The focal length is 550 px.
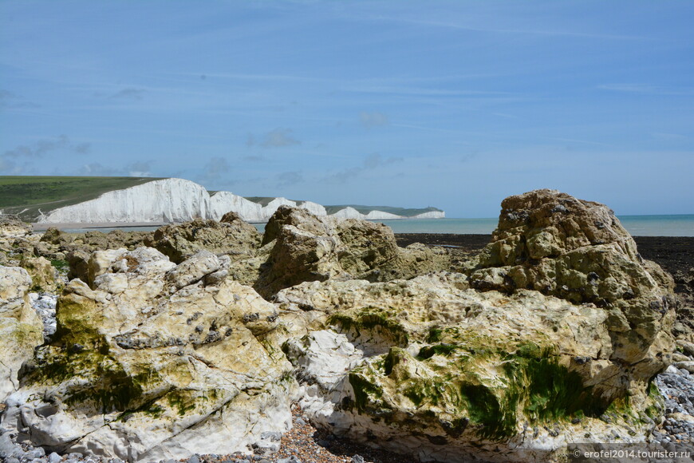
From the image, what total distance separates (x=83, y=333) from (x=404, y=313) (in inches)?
159

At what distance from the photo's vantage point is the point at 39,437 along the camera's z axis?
5.34m

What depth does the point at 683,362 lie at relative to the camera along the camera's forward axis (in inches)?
432

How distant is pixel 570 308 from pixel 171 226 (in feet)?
43.4

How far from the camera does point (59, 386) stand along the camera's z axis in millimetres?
5555

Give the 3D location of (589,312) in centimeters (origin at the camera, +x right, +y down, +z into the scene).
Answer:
(312, 104, 712)

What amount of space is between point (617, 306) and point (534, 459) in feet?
8.01

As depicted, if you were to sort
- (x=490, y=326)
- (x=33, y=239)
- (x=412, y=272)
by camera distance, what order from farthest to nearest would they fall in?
(x=33, y=239), (x=412, y=272), (x=490, y=326)

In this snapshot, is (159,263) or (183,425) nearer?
(183,425)

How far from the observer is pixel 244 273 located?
12273 mm

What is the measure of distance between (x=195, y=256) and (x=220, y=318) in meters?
1.11

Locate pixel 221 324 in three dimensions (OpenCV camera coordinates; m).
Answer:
(-1.51, 1.12, 6.66)

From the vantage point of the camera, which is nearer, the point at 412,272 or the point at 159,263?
the point at 159,263

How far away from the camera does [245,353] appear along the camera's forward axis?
6.64m

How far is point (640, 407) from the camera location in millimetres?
7414

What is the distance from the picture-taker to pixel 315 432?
6234 millimetres

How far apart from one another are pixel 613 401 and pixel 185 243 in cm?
1221

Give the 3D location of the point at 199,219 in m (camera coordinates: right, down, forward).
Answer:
(-4.67, -0.37, 17.55)

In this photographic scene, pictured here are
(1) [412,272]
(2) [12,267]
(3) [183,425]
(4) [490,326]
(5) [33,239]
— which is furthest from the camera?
(5) [33,239]

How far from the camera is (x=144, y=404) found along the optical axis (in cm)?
561

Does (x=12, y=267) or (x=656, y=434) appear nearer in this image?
(x=656, y=434)

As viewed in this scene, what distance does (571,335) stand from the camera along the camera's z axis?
6762mm

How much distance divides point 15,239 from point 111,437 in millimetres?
27405
